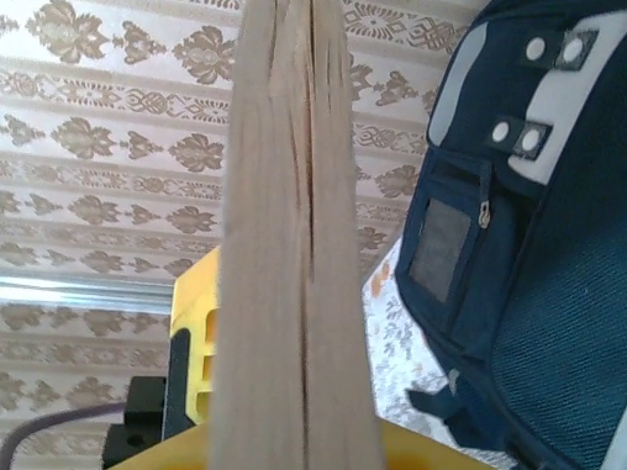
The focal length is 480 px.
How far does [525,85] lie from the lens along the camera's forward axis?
0.354m

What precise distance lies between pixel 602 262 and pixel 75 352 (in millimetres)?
778

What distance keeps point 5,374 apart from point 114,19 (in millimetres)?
596

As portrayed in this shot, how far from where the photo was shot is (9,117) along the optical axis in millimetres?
520

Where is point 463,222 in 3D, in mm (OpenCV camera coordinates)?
(118, -10, 387)

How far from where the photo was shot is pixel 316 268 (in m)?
0.064

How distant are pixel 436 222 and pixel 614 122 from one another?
7.46 inches

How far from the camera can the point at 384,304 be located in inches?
28.56

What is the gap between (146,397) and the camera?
7.09 inches

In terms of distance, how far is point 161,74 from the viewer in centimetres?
49.1

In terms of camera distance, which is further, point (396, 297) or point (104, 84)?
point (396, 297)

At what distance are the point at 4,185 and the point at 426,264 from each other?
544 millimetres

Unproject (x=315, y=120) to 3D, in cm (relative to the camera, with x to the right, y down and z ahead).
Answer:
(0.0, -1.7, 7.2)

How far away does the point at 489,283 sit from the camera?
1.128 feet

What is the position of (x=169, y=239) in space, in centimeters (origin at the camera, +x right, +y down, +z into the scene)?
(-22.3, 0.8, 73.6)

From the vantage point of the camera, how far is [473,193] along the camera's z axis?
1.244 ft

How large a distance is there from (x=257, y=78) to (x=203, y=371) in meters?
0.087

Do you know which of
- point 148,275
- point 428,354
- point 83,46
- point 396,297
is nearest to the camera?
point 83,46

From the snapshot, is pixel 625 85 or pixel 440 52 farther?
pixel 440 52

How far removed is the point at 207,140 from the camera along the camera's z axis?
1.867 feet

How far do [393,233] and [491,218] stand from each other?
410mm

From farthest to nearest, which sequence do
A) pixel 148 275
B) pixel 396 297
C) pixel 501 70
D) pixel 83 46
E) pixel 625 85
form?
pixel 148 275 → pixel 396 297 → pixel 83 46 → pixel 501 70 → pixel 625 85

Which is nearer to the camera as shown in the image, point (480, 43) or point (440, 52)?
point (480, 43)
